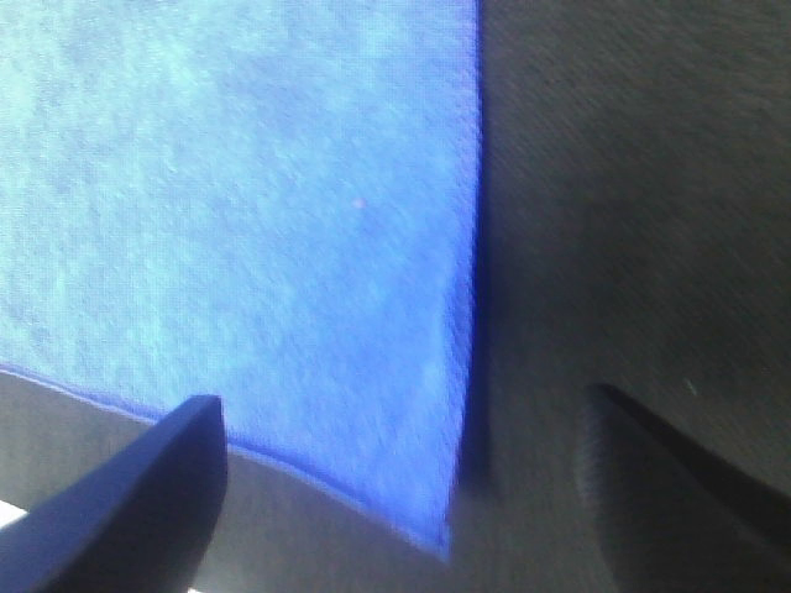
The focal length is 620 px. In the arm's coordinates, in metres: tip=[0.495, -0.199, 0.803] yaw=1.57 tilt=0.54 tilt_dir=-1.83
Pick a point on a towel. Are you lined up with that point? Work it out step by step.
Towel: at (240, 178)
Going straight down, the gripper lands at: (500, 346)
Offset right in the picture ~ -0.092 m
Offset up in the picture ~ 0.042 m
Picture right, in the arm's axes = (cos(yaw), sin(yaw)) = (cos(1.57), sin(1.57)) = (0.001, 1.000)
Picture up, in the arm's axes = (-sin(yaw), cos(yaw)) = (-1.000, 0.001)
Move = offset right * picture right + offset up * picture up = -0.092 * (0.001, 1.000) + 0.042 * (-1.000, 0.001) = (-0.042, -0.092) m
Target = tip + move = (0.495, -0.199) + (-0.042, -0.092) = (0.453, -0.291) m
Length of the move = sqrt((-0.042)**2 + (-0.092)**2) = 0.101 m
Lined up (within 0.02 m)? 0.101 >= 0.02, so no
